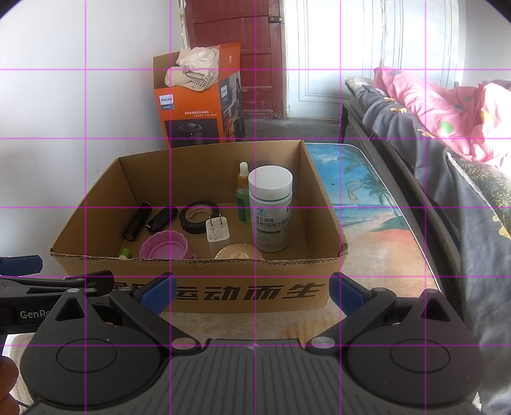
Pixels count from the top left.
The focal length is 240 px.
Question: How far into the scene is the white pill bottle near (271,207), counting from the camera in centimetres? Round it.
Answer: 27 cm or so.

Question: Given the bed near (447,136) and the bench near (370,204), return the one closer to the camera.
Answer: The bench, by the look of it.

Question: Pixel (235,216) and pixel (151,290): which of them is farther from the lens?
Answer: Pixel (235,216).

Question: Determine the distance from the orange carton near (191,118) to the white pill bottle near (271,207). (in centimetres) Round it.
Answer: Roughly 120 cm.

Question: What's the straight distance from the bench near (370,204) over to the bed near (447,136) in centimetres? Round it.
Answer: 41 cm or so.

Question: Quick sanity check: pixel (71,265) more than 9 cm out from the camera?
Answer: Yes

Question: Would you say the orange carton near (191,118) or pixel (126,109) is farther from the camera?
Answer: The orange carton near (191,118), I'd say.

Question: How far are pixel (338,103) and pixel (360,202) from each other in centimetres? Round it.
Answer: Around 176 cm, point to point.

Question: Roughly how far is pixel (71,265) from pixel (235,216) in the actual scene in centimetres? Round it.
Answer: Around 25 cm.

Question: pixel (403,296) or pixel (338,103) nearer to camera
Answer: Pixel (403,296), it seems.

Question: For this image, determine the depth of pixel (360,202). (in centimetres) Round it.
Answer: It's roughly 39 cm from the lens.

